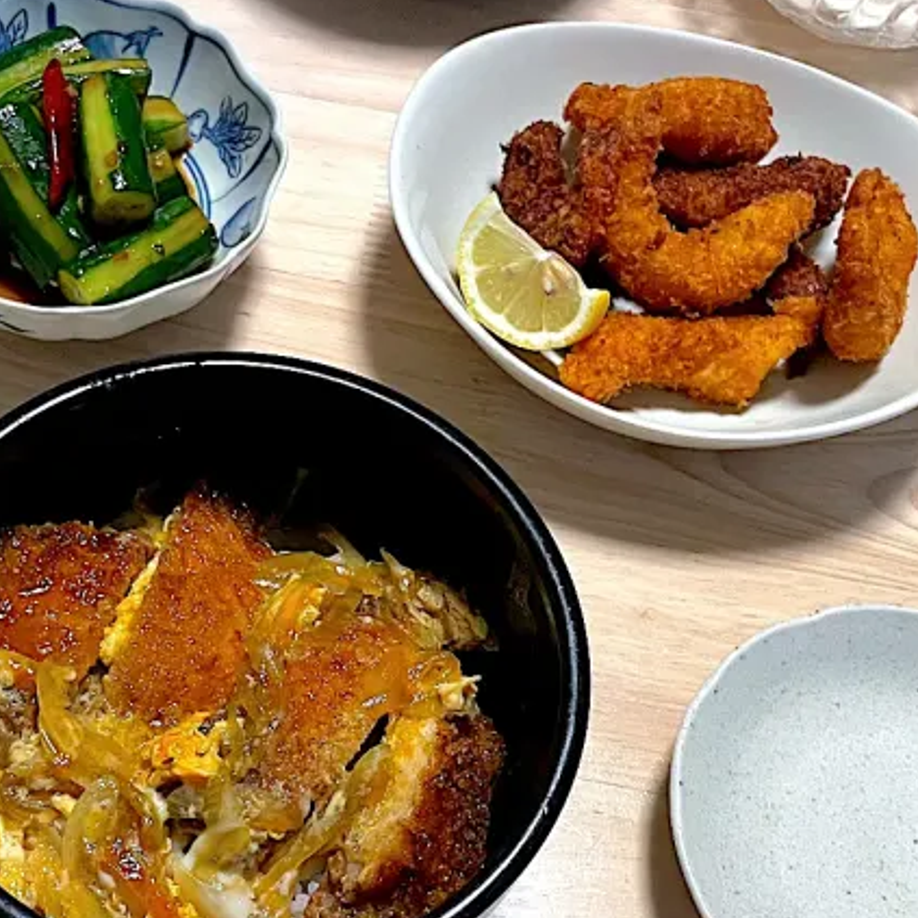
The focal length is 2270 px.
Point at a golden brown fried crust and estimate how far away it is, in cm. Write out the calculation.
Location: (682, 357)
Edge pixels: (563, 365), (812, 337)
Apparent size = √((812 - 563)² + (365 - 337)²) = 251 px
Real size ≈ 6.3 cm
Depth = focal length · real size / apparent size = 2270 · 6.3 / 251 = 57.0 cm
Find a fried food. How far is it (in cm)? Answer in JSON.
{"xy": [235, 773], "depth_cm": 47.9}
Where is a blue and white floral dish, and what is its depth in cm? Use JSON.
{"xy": [107, 29], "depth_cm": 60.6}
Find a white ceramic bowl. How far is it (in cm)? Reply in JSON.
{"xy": [806, 120], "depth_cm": 61.9}
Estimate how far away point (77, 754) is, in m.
0.475
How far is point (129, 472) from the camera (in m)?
0.514
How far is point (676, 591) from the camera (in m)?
0.559
